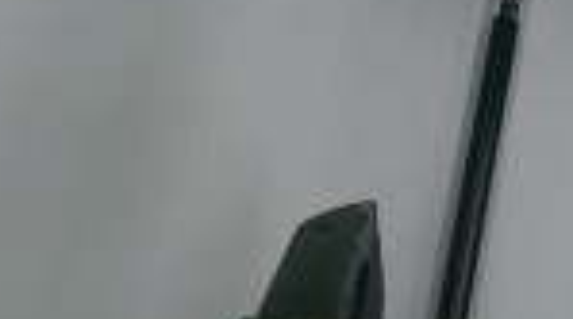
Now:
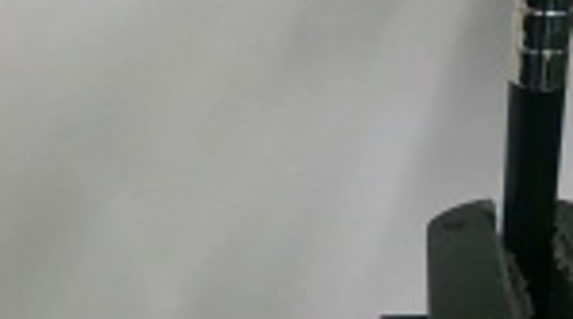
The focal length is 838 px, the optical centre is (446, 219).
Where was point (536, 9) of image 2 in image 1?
moved
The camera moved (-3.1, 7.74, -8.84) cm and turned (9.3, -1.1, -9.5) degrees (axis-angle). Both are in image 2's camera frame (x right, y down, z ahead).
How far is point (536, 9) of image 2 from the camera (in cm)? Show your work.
In image 1: it moved, so can't triangulate
Estimated depth ≈ 9.4 cm
